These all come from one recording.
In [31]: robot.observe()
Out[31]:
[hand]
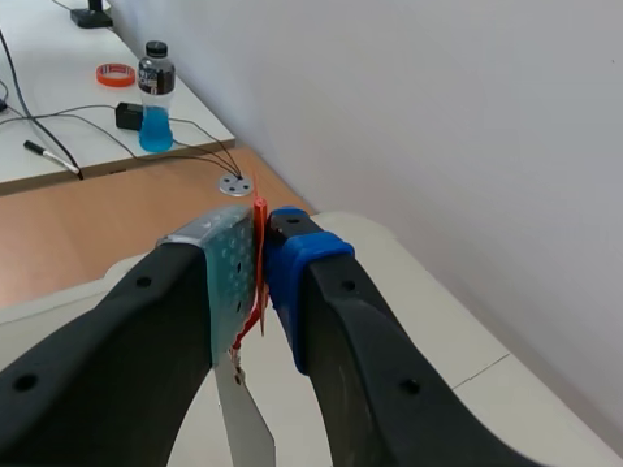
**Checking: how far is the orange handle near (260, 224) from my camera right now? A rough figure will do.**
It's 127 mm away.

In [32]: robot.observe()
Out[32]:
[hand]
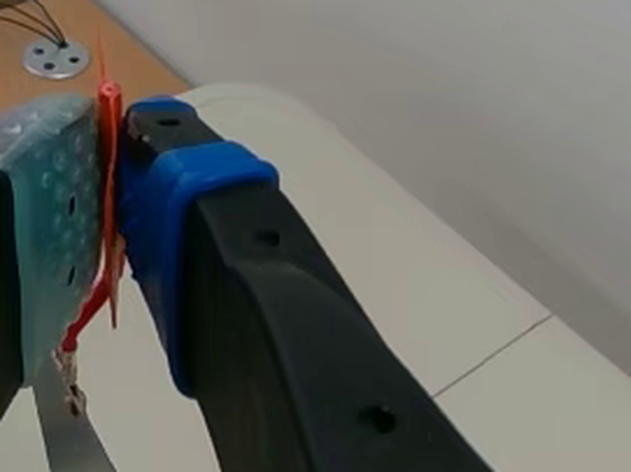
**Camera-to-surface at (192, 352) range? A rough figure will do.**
Roughly 107 mm from the viewpoint.

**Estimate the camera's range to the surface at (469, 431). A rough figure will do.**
Maybe 484 mm.

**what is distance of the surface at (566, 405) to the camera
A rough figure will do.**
Depth: 504 mm.

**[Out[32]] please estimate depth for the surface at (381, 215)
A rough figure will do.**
579 mm, roughly.

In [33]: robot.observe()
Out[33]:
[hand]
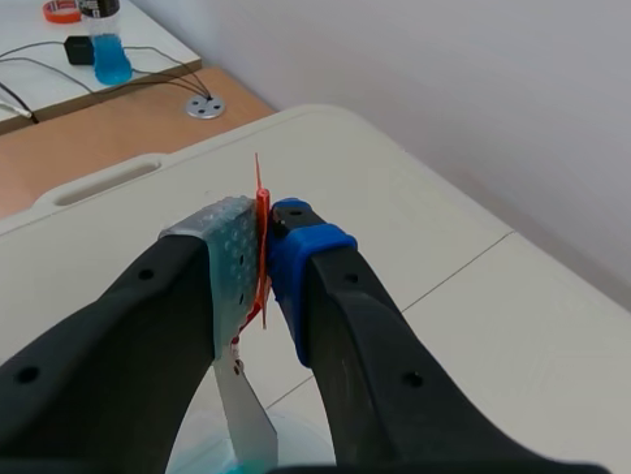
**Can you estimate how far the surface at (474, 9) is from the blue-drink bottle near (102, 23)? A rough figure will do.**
Looks like 654 mm.

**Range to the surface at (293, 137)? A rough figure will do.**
Close to 538 mm.

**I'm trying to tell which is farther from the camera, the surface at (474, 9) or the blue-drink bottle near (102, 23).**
It's the blue-drink bottle near (102, 23).

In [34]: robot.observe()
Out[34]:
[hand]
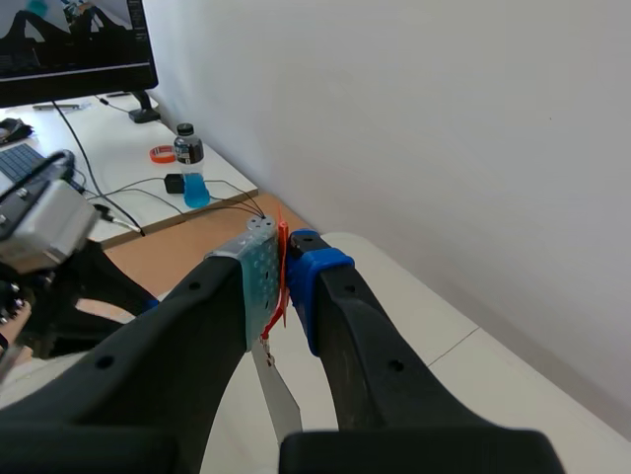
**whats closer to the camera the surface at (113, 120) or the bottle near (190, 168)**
The nearer one is the bottle near (190, 168).

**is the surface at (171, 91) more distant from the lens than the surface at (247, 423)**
Yes

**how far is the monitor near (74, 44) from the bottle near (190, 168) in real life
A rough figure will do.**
That's roughly 555 mm.

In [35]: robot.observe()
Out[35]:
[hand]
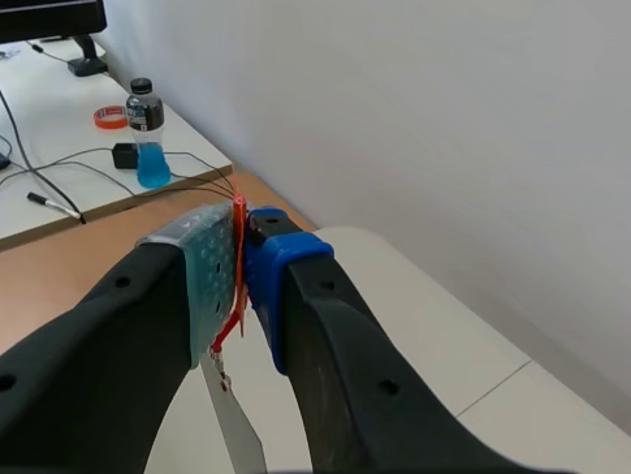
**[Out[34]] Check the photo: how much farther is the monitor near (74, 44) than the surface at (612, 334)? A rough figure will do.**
Around 602 mm, I think.

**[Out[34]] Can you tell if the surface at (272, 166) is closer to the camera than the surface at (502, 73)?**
No

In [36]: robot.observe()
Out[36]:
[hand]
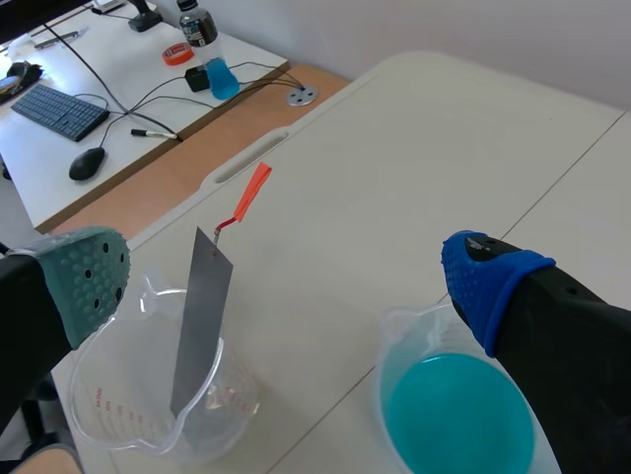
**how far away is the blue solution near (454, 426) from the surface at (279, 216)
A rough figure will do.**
Approximately 234 mm.

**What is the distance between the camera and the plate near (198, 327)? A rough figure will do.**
Roughly 227 mm.

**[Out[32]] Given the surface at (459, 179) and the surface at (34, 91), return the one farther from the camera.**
The surface at (34, 91), it's more distant.

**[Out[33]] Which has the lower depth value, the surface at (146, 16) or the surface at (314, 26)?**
That would be the surface at (314, 26).

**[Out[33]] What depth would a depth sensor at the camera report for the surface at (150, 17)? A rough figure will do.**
Close to 1140 mm.

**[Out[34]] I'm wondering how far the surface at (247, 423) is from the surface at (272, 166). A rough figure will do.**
My estimate is 781 mm.

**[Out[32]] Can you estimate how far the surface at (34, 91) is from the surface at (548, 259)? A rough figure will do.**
It's about 541 mm.

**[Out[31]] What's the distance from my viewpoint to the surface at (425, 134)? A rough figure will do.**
745 mm.

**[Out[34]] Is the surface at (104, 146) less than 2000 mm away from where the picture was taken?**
Yes

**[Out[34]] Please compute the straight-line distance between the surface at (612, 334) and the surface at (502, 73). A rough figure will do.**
Roughly 377 mm.

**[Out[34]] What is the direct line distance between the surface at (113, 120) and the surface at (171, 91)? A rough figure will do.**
Just about 244 mm.

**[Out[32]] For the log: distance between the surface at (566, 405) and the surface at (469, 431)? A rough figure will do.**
My estimate is 58 mm.

